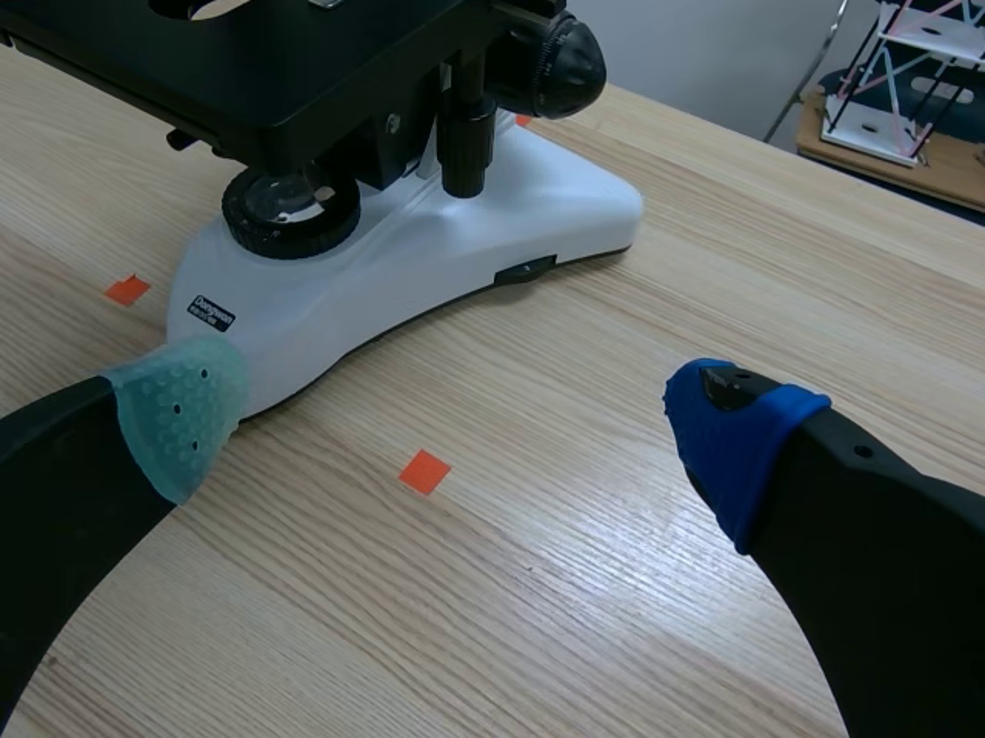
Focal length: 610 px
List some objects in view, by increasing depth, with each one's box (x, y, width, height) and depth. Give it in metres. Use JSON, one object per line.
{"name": "orange tape square", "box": [400, 450, 51, 45], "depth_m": 0.308}
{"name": "orange tape square", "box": [105, 275, 46, 33], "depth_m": 0.356}
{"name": "white rack", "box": [822, 0, 163, 168], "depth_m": 0.887}

